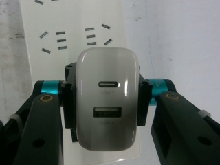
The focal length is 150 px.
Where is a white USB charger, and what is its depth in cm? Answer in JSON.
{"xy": [107, 101], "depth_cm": 8.4}
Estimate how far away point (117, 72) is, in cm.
8.3
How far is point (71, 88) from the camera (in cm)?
8.6
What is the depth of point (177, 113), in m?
0.065
